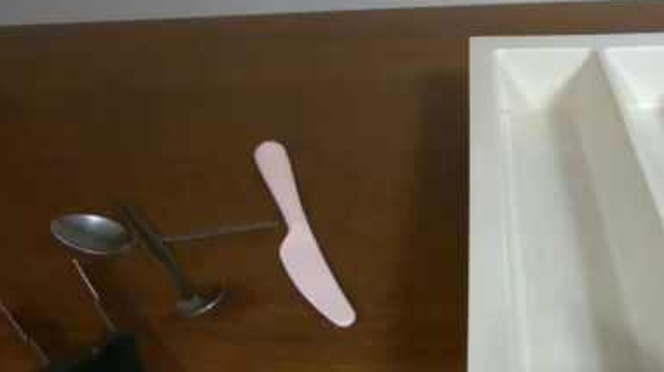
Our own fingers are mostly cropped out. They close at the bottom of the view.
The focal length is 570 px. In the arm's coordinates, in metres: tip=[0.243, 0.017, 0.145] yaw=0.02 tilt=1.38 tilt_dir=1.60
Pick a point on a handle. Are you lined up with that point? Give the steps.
Handle: at (271, 158)
Where the gripper would land, going straight down: below the picture
Error right in the picture ≈ -0.112 m
Error up in the picture ≈ 0.266 m
Picture right, in the arm's axes = (cos(yaw), sin(yaw)) = (cos(0.02), sin(0.02)) = (1.000, 0.020)
Picture up, in the arm's axes = (-sin(yaw), cos(yaw)) = (-0.020, 1.000)
Move = error right × picture right + error up × picture up = -0.112 × (1.000, 0.020) + 0.266 × (-0.020, 1.000) = (-0.117, 0.264) m
Goal = tip + move = (0.243, 0.017) + (-0.117, 0.264) = (0.126, 0.281) m
Distance to move = √((-0.117)² + 0.264²) = 0.289 m
Lined up (within 0.02 m)? 0.289 ≥ 0.02, so no
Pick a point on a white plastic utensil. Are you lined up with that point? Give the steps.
White plastic utensil: at (299, 252)
Where the gripper would land, going straight down: below the picture
Error right in the picture ≈ -0.077 m
Error up in the picture ≈ 0.174 m
Picture right, in the arm's axes = (cos(yaw), sin(yaw)) = (cos(0.02), sin(0.02)) = (1.000, 0.020)
Picture up, in the arm's axes = (-sin(yaw), cos(yaw)) = (-0.020, 1.000)
Move = error right × picture right + error up × picture up = -0.077 × (1.000, 0.020) + 0.174 × (-0.020, 1.000) = (-0.080, 0.172) m
Goal = tip + move = (0.243, 0.017) + (-0.080, 0.172) = (0.163, 0.189) m
Distance to move = √((-0.080)² + 0.172²) = 0.190 m
Lined up (within 0.02 m)? 0.190 ≥ 0.02, so no
